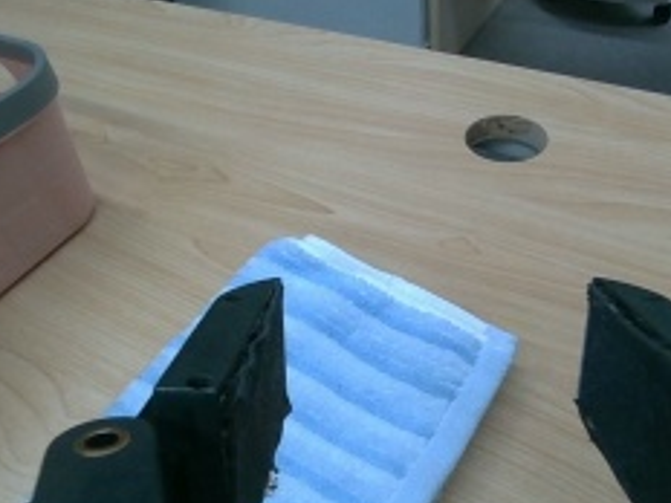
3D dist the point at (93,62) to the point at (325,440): 39.9 cm
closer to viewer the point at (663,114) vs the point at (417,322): The point at (417,322)
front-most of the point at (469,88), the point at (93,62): The point at (469,88)
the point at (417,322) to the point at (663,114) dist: 23.9 cm
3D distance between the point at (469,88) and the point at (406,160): 8.9 cm
